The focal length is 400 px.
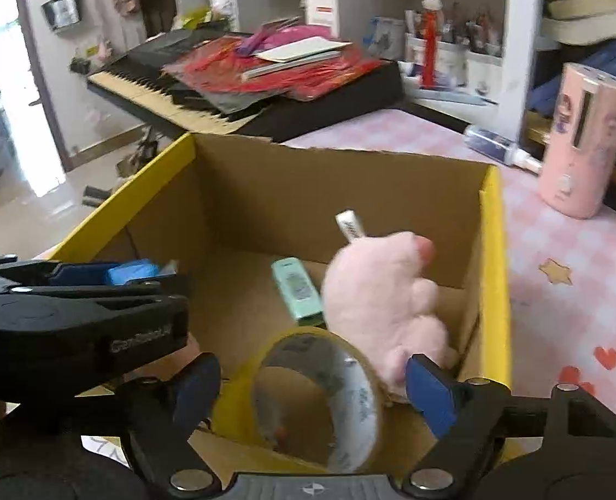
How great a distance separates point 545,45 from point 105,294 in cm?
58.2

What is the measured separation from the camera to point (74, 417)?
0.077 m

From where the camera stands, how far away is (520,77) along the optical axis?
44.6 cm

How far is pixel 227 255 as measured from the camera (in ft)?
1.210

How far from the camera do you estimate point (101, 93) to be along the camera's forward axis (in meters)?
0.963

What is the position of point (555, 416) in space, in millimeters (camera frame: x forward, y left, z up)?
(71, -54, -36)

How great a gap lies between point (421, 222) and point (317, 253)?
9.6 cm

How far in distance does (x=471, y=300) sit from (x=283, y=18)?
105.7 centimetres

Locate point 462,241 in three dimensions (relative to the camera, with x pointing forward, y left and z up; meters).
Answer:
(0.289, -0.115, 0.007)

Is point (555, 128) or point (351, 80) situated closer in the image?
point (555, 128)

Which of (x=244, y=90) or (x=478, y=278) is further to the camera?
(x=244, y=90)

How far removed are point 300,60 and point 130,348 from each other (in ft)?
2.070

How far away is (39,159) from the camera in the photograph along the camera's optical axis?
2494 mm

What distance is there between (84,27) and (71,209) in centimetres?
110.2

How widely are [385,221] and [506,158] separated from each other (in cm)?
28.2

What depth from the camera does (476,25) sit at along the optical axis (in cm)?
63.3

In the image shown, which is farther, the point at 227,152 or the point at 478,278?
the point at 227,152

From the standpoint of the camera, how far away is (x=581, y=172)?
365mm

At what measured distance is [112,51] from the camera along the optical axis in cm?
207.3

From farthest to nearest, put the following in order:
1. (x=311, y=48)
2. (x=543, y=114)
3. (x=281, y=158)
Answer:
1. (x=311, y=48)
2. (x=543, y=114)
3. (x=281, y=158)

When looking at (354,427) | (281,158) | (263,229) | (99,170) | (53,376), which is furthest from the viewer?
(99,170)

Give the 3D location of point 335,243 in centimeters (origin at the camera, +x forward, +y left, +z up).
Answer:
(33.2, -2.2, 0.5)

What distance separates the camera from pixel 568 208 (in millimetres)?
394
